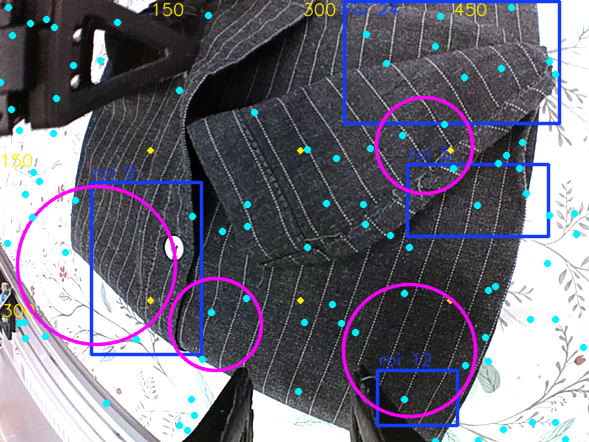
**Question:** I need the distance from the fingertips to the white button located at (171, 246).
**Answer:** 9.2 centimetres

